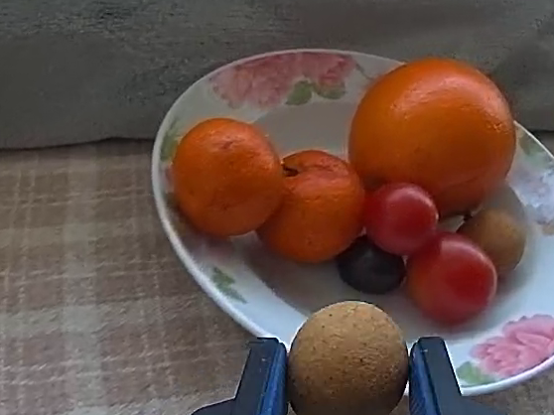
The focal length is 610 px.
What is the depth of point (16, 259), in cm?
19.5
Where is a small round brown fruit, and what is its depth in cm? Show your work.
Pixel: (344, 363)
Edge pixels: (288, 363), (408, 363)
Size in pixels = 408 - 288 = 120 px
Real size ≈ 2.4 cm
Depth = focal length * real size / size in pixels = 610 * 2.4 / 120 = 12.2 cm
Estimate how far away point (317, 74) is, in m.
0.28
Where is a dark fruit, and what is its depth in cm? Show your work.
Pixel: (370, 267)
Edge pixels: (339, 255), (400, 284)
Size in pixels = sqrt((400 - 339)^2 + (284 - 255)^2) = 68 px
Real size ≈ 2.4 cm
Depth = focal length * real size / size in pixels = 610 * 2.4 / 68 = 21.5 cm
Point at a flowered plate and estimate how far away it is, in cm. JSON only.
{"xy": [551, 251], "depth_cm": 24.1}
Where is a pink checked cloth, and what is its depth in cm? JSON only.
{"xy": [15, 332], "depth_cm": 17.5}
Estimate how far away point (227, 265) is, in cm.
19.1
